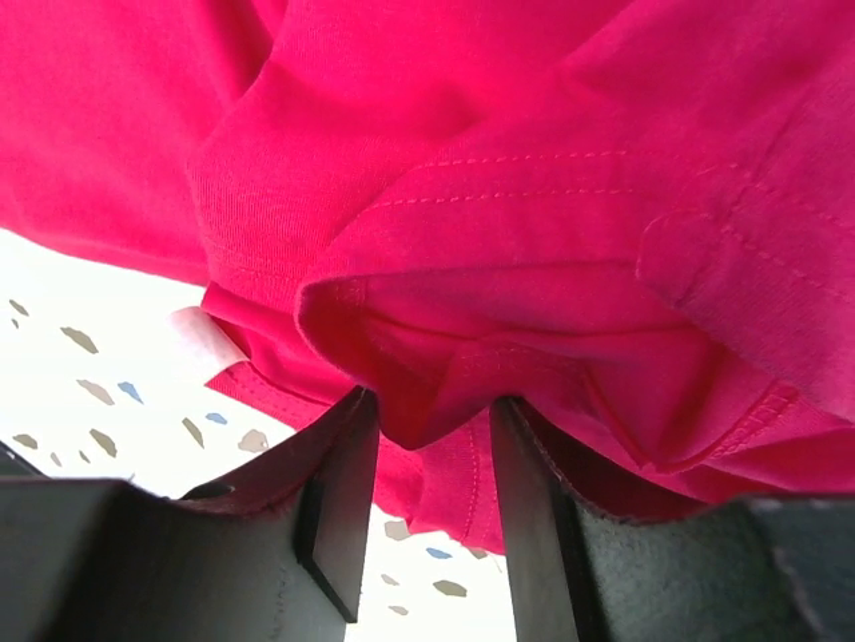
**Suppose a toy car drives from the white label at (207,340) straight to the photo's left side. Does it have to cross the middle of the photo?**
no

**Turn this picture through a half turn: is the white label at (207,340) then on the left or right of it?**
right

